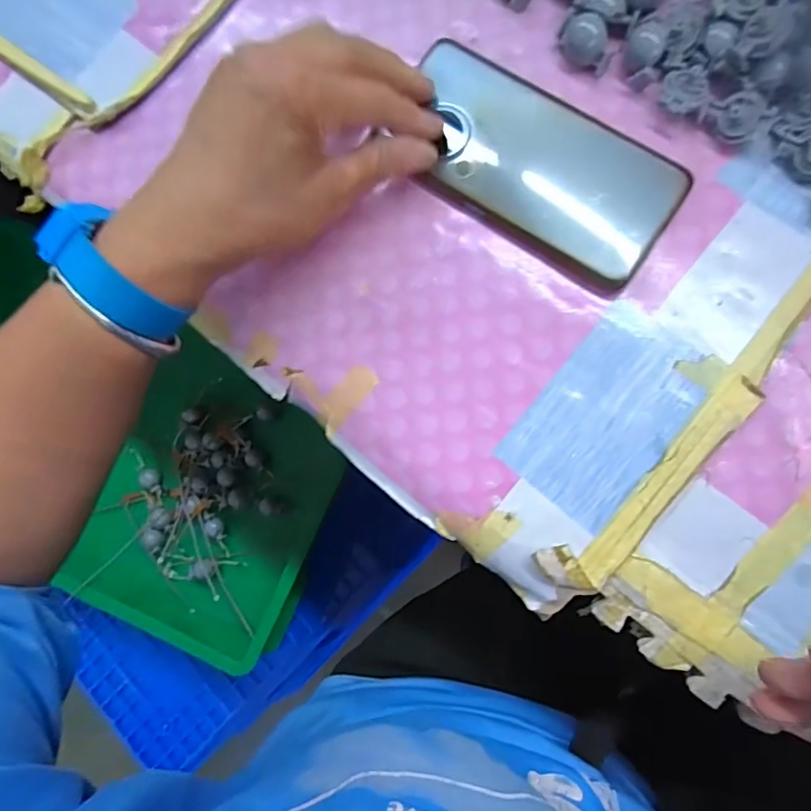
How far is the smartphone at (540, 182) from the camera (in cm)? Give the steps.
Edges: (420, 65), (671, 219)
Physical size across the line of sight ≈ 16.4 cm
Size in pixels = sqrt((671 - 420)^2 + (219 - 65)^2) = 294 px
Focal length ≈ 550 px
Depth = focal length * physical size / size in pixels = 550 * 16.4 / 294 = 30.7 cm
